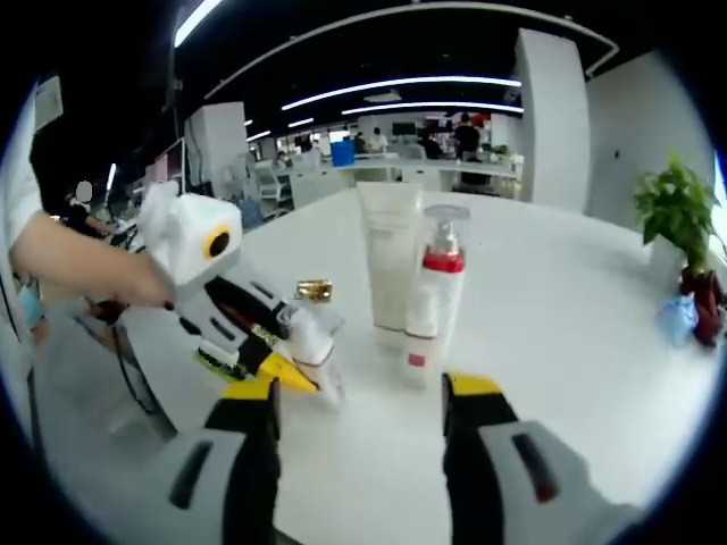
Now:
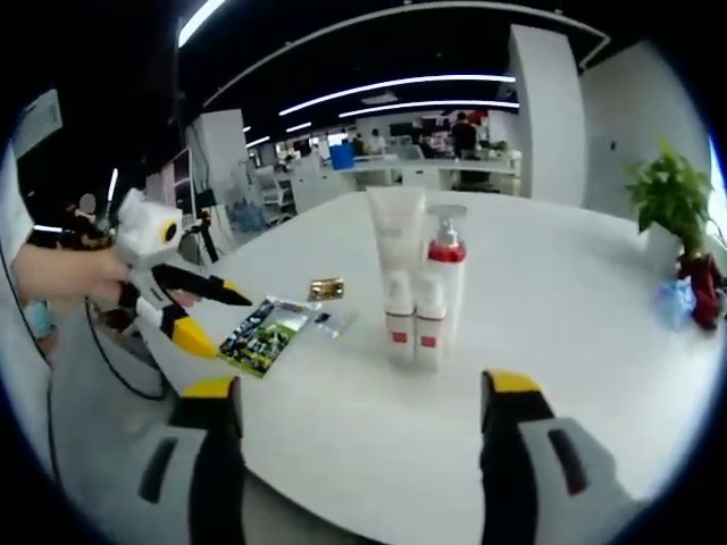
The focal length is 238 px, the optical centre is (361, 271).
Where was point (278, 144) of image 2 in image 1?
[280, 139]
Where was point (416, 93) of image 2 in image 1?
[420, 93]
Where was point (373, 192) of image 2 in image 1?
[363, 188]
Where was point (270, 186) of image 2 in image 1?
[269, 181]
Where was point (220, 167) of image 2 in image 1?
[220, 160]
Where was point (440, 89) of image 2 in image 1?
[444, 90]
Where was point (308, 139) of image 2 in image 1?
[309, 134]
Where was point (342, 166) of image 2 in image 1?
[342, 163]
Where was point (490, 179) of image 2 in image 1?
[490, 183]
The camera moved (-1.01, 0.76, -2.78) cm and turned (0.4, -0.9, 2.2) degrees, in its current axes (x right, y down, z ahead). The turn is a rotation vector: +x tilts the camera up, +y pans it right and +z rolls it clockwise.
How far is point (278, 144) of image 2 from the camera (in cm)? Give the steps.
In image 1: (280, 139)
Lens distortion: too large to triangulate
Estimated depth ≈ 499.7 cm
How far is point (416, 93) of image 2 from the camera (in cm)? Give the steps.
In image 1: (420, 93)
Lens distortion: too large to triangulate
Estimated depth ≈ 414.8 cm
